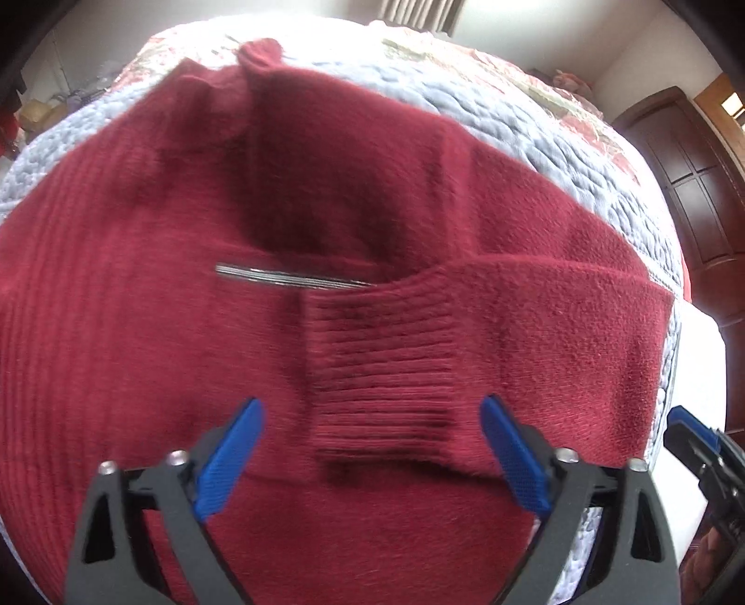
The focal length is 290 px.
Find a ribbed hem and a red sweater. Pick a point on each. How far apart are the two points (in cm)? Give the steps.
Ribbed hem: at (381, 347), depth: about 11.9 cm
Red sweater: at (371, 492), depth: about 11.2 cm
Difference in the image plane: about 6.7 cm
Depth difference = 11.9 - 11.2 = 0.7 cm
Straight-line distance = sqrt(difference in the image plane^2 + depth difference^2) = sqrt(6.7^2 + 0.7^2) = 6.7 cm
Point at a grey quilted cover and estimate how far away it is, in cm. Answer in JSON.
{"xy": [521, 131], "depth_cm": 14.2}
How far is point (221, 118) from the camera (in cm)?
11.0
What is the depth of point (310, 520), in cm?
10.3
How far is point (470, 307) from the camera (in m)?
0.116
